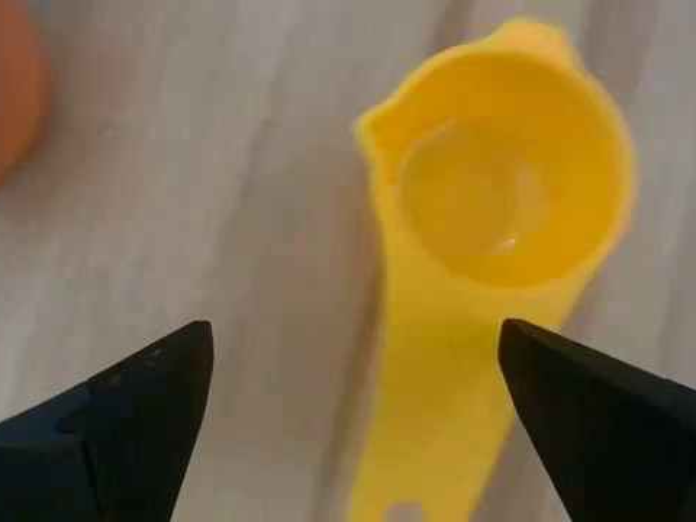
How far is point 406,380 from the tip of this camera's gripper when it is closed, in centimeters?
2.2

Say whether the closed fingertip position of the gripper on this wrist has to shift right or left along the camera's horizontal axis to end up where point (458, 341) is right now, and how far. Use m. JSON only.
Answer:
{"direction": "right", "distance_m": 0.027}

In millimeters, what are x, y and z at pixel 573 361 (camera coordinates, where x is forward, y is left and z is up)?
(85, -39, -18)

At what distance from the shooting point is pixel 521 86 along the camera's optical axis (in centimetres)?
13.2

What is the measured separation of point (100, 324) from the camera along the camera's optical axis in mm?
136

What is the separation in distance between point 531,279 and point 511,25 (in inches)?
2.74

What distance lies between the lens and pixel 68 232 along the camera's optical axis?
13.7cm

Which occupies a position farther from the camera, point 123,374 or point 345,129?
point 345,129

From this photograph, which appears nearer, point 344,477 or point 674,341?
point 344,477

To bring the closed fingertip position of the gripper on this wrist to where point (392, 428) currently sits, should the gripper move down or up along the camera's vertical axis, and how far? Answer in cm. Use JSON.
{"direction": "down", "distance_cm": 2.5}

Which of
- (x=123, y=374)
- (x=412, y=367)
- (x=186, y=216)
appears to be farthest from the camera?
(x=186, y=216)

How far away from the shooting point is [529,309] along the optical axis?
0.124 meters

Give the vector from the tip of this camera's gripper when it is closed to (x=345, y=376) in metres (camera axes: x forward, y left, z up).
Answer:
(0.035, 0.002, -0.015)

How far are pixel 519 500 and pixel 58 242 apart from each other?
0.163m

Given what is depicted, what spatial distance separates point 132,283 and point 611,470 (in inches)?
4.98

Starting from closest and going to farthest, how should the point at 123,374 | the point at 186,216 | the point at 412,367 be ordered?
1. the point at 123,374
2. the point at 412,367
3. the point at 186,216

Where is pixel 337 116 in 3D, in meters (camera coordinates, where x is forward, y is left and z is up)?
(0.154, 0.004, 0.047)

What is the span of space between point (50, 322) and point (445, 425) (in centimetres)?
11.9

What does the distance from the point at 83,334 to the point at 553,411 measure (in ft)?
0.414

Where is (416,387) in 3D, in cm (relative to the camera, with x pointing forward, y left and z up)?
(12.4, -1.8, -3.3)

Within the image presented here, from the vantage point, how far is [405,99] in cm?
12.7

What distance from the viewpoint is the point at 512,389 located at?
0.336 feet

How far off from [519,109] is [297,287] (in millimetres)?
83

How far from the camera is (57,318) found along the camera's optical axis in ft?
0.440

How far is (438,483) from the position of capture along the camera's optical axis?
13.2 centimetres

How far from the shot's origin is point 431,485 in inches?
5.20
